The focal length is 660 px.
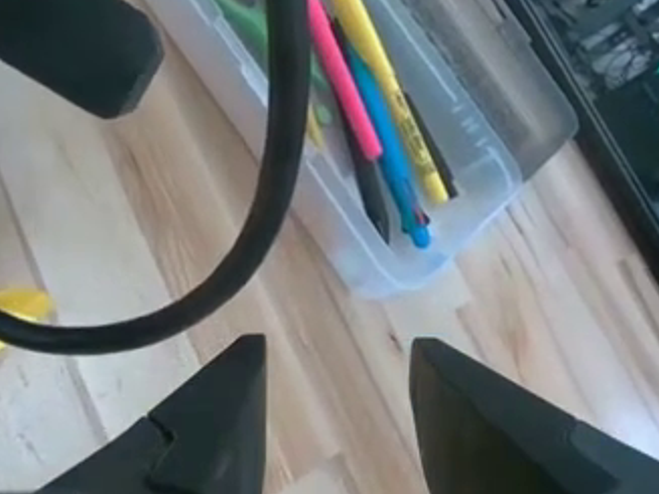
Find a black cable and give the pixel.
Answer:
[279,121]

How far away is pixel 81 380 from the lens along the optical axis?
0.21 metres

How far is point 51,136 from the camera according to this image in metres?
0.24

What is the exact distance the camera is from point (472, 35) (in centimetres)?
47.5

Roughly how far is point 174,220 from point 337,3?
0.17m

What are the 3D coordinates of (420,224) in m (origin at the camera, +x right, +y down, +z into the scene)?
(0.045, -0.011, 0.333)

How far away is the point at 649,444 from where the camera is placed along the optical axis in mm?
414

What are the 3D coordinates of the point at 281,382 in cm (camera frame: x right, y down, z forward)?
(-2.0, 5.4, 25.9)

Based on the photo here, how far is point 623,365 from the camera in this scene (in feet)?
1.43

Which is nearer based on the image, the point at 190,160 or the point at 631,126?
the point at 190,160

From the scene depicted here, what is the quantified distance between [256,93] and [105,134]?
64 mm

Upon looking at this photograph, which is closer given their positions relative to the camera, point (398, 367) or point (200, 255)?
point (200, 255)

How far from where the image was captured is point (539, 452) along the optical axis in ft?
0.22

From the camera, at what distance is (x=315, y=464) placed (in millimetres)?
253

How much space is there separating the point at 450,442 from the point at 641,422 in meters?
0.38

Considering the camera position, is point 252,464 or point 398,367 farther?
point 398,367

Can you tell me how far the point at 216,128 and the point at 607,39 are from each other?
3193 millimetres

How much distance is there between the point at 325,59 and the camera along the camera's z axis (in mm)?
335
